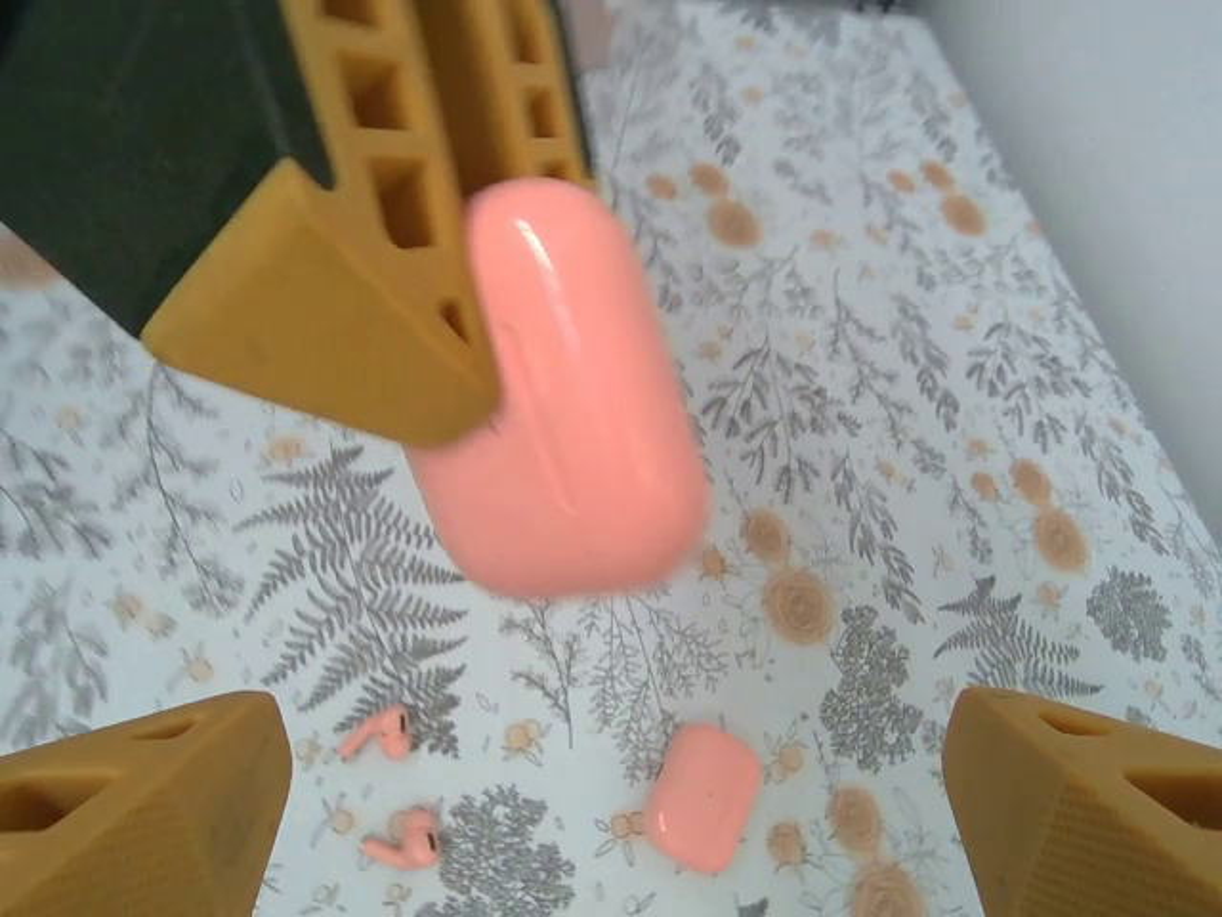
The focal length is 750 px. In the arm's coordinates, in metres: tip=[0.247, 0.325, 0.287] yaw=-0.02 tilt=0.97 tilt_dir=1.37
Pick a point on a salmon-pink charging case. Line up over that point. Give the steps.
Salmon-pink charging case: at (575, 495)
Going straight down, the gripper lands at: (460, 816)
Error right in the picture ≈ -0.007 m (as if seen from straight overhead; perspective puts the point's pixel right of the landing spot)
Error up in the picture ≈ 0.029 m
Picture right, in the arm's axes = (cos(yaw), sin(yaw)) = (cos(-0.02), sin(-0.02)) = (1.000, -0.020)
Picture up, in the arm's axes = (-sin(yaw), cos(yaw)) = (0.020, 1.000)
Move = error right × picture right + error up × picture up = -0.007 × (1.000, -0.020) + 0.029 × (0.020, 1.000) = (-0.006, 0.029) m
New position = tip + move = (0.247, 0.325) + (-0.006, 0.029) = (0.241, 0.354) m
Distance to move = √((-0.006)² + 0.029²) = 0.030 m
Lined up to begin with (within 0.02 m)? 0.030 ≥ 0.02, so no
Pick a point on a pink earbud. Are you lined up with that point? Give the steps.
Pink earbud: at (388, 725)
Going straight down, the gripper lands at: (460, 816)
Error right in the picture ≈ -0.035 m
Error up in the picture ≈ 0.034 m
Picture right, in the arm's axes = (cos(yaw), sin(yaw)) = (cos(-0.02), sin(-0.02)) = (1.000, -0.020)
Picture up, in the arm's axes = (-sin(yaw), cos(yaw)) = (0.020, 1.000)
Move = error right × picture right + error up × picture up = -0.035 × (1.000, -0.020) + 0.034 × (0.020, 1.000) = (-0.034, 0.035) m
New position = tip + move = (0.247, 0.325) + (-0.034, 0.035) = (0.213, 0.360) m
Distance to move = √((-0.034)² + 0.035²) = 0.049 m
Lined up (within 0.02 m)? 0.049 ≥ 0.02, so no
